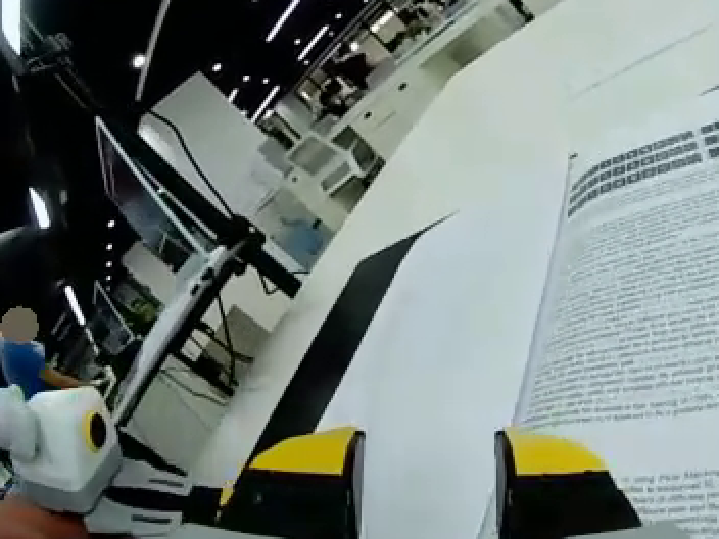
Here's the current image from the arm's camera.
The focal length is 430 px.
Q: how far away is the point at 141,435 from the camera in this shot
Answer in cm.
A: It's roughly 156.8 centimetres from the lens.
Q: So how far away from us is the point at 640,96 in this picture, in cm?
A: 26.4 centimetres.
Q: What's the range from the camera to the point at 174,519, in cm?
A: Around 22.3 centimetres.
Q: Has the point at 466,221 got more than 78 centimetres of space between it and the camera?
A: No
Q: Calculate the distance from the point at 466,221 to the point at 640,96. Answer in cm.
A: 17.9 centimetres or so.
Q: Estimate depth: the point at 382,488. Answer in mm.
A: It's about 199 millimetres away.
